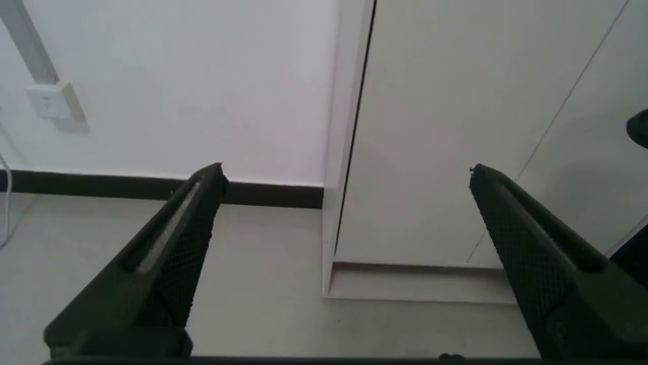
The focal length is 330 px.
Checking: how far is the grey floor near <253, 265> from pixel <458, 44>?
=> 61.7 cm
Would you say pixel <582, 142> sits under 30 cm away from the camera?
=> no
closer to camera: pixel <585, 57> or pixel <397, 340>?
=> pixel <585, 57>
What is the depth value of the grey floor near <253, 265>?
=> 76.9 cm
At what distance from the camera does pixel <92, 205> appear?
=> 85.8 cm
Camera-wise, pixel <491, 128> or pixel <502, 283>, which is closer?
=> pixel <491, 128>
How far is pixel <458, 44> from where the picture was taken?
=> 37.1 cm
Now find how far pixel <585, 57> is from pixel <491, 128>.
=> 12.9 cm
